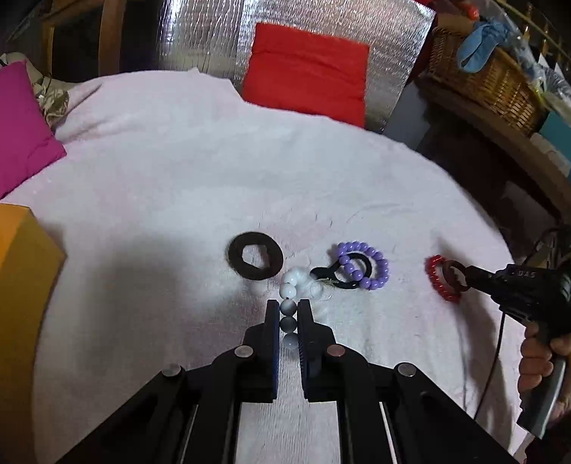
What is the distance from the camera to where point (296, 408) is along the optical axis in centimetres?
11.6

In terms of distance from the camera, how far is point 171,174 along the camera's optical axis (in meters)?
0.246

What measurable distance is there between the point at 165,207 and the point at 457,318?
33.3cm

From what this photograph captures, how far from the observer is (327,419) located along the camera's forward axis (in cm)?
11.2

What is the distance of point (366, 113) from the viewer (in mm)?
835

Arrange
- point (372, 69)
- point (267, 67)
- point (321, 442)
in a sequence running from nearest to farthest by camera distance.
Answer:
point (321, 442)
point (267, 67)
point (372, 69)

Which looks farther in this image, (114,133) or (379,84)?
(379,84)

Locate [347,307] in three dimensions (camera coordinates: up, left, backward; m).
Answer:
(-0.061, -0.051, -0.176)

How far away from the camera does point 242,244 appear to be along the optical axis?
19.3 cm

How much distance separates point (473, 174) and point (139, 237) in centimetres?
106.8

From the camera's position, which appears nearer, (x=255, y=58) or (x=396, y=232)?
(x=396, y=232)

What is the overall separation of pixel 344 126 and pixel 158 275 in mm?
526

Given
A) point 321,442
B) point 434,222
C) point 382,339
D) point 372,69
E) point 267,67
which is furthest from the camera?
point 372,69

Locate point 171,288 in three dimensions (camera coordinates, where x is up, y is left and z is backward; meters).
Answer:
(-0.042, 0.086, -0.156)

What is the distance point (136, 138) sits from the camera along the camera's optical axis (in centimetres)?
31.0

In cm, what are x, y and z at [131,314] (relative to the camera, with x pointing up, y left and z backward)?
(-5.8, 11.2, -13.3)

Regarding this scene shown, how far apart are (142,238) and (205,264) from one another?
0.217ft

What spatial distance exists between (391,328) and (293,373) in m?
0.092

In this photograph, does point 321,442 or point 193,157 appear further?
point 193,157

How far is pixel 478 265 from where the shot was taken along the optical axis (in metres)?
0.273

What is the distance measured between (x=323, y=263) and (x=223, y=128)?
30.3 cm

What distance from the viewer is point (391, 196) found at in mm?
318

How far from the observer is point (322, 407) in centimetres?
11.9
